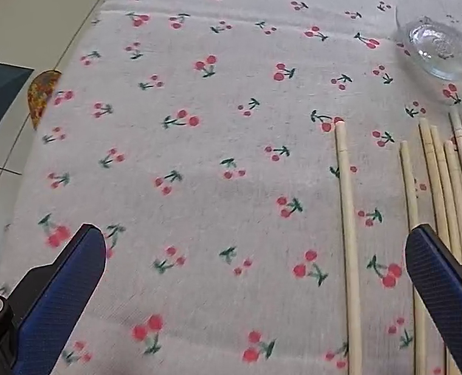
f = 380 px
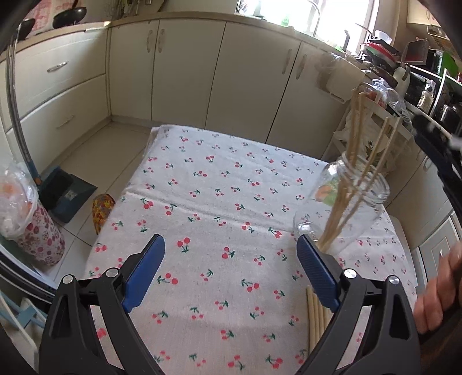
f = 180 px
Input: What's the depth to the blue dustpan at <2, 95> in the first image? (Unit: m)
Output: 0.730
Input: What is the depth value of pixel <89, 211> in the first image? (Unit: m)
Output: 0.180
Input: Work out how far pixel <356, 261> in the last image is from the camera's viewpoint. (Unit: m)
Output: 0.198
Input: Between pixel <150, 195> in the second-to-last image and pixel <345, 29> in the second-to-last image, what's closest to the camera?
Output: pixel <150, 195> in the second-to-last image
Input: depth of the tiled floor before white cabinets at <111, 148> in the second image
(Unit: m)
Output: 0.883
